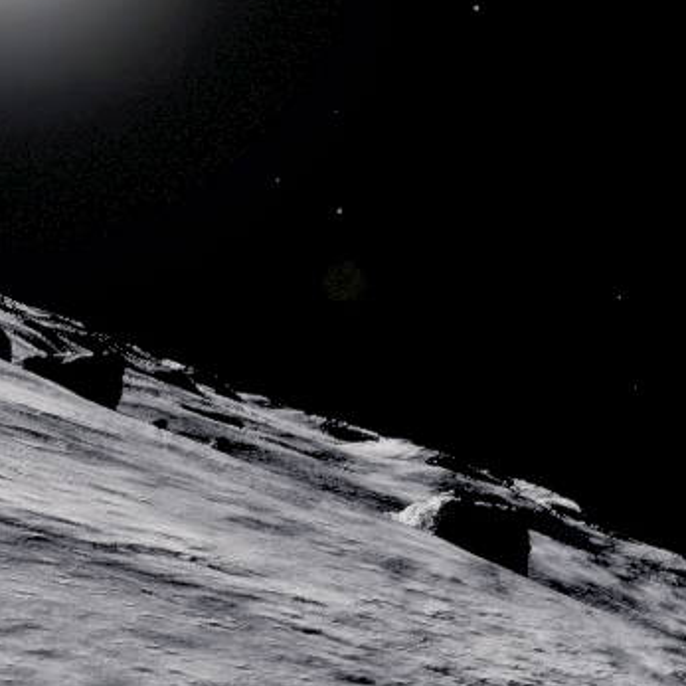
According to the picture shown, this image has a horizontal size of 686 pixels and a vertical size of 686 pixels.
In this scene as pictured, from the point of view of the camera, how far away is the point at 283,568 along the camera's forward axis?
74.0 ft

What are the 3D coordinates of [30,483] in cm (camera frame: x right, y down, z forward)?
(-1007, 491, 2249)

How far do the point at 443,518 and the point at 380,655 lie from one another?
44889 mm

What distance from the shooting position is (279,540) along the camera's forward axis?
28.2 metres

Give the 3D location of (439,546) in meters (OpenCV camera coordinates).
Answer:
(7.76, 16.17, 47.22)

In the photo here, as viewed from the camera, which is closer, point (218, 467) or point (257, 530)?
point (257, 530)

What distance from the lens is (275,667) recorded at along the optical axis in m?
12.6

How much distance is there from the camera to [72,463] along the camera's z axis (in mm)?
29106

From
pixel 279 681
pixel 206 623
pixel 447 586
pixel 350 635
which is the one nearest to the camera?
pixel 279 681

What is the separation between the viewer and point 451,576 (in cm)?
3518

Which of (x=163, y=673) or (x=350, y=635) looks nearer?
(x=163, y=673)

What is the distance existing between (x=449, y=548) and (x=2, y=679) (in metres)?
43.8

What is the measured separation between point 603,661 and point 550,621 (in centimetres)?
588

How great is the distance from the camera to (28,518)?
58.5 ft

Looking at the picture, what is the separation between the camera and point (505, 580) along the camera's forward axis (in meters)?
41.0

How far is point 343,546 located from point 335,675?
19.8m

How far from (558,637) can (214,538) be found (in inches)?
652

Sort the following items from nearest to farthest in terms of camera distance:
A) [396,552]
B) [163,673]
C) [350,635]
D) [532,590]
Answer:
[163,673]
[350,635]
[396,552]
[532,590]

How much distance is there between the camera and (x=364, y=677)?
44.9ft

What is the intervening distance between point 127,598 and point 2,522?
462 centimetres

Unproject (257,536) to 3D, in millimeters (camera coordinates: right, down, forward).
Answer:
(-3409, 8551, 27313)

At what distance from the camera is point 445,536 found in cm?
5755
